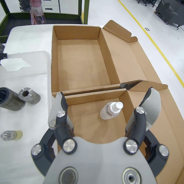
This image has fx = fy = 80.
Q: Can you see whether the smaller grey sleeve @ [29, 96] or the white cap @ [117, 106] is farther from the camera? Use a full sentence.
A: Comparing how far the smaller grey sleeve @ [29, 96] and the white cap @ [117, 106] are from the camera, the farther is the smaller grey sleeve.
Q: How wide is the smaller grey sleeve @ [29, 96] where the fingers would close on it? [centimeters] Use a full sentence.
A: The real-world width of the smaller grey sleeve @ [29, 96] is close to 3.8 centimeters.
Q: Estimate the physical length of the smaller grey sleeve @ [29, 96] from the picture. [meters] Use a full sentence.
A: Judging from the image, the smaller grey sleeve @ [29, 96] is about 0.059 meters long.
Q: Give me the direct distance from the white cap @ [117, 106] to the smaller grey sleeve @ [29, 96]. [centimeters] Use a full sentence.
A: Between the white cap @ [117, 106] and the smaller grey sleeve @ [29, 96], the distance is 24.4 centimeters.
